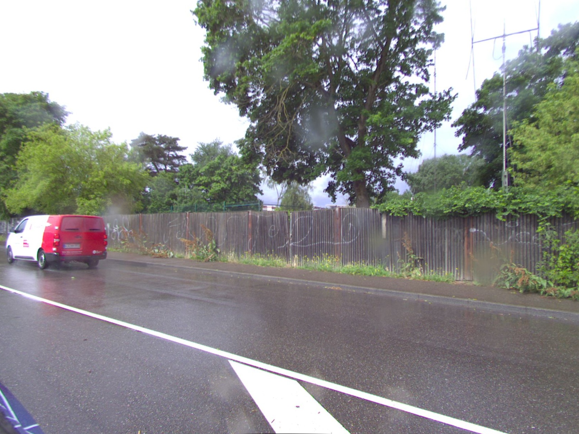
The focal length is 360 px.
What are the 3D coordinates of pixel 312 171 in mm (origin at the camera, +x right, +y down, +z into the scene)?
(1390, -2634, 21632)

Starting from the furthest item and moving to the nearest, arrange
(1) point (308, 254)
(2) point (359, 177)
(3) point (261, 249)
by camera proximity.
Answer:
(2) point (359, 177) > (3) point (261, 249) > (1) point (308, 254)

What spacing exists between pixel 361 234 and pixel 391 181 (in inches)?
543

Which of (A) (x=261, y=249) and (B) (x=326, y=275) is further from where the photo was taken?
(A) (x=261, y=249)

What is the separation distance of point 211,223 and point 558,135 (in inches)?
514

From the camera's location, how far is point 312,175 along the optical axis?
839 inches

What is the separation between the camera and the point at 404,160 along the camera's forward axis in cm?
2473

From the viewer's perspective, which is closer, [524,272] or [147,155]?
[524,272]

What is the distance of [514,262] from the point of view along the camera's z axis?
30.2 ft

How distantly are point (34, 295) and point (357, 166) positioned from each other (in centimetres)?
1400

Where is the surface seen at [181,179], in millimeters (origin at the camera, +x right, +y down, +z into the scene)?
(-21826, -7405, 73117)

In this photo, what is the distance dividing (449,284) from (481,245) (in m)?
1.32

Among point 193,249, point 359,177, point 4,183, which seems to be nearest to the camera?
point 193,249

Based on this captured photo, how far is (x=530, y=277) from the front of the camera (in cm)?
791

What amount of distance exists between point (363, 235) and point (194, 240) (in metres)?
8.12

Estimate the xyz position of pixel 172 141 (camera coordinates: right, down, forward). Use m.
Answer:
(-25.43, -15.88, 78.19)

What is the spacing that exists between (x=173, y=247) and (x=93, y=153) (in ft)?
39.7

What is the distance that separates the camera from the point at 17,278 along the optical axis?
10215 millimetres

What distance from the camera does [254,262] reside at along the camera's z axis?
13.9m

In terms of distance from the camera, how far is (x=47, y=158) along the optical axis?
2352 centimetres

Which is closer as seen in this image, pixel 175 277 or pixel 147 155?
pixel 175 277

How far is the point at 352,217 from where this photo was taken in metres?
11.8

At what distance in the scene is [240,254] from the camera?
14.6 m
